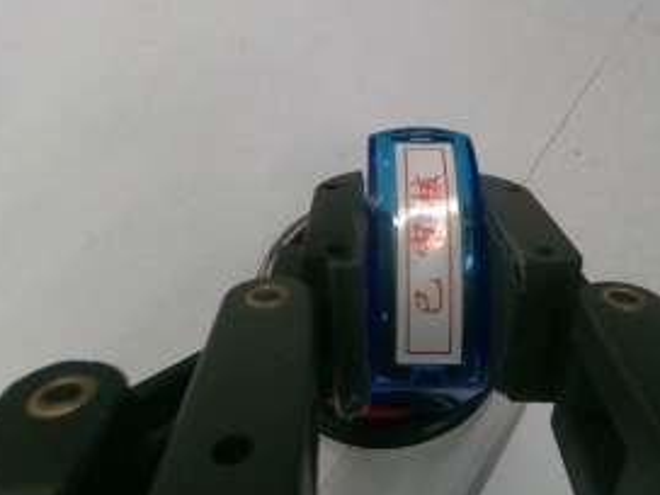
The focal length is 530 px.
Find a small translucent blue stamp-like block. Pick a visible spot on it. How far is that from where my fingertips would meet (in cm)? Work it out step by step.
Where the fingertips would meet: at (404, 246), depth ≈ 10.8 cm
Small translucent blue stamp-like block: at (428, 239), depth ≈ 10.0 cm
Forward = object depth - fingertip depth = 10.0 - 10.8 = -0.8 cm
Right of the fingertips ≈ 0.4 cm
Down from the fingertips ≈ -0.1 cm
Straight-line distance = sqrt(forward^2 + right^2 + down^2) = sqrt((-0.8)^2 + 0.4^2 + (-0.1)^2) = 0.9 cm
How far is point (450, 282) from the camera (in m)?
0.099
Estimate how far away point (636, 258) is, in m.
0.161
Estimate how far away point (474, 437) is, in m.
0.139
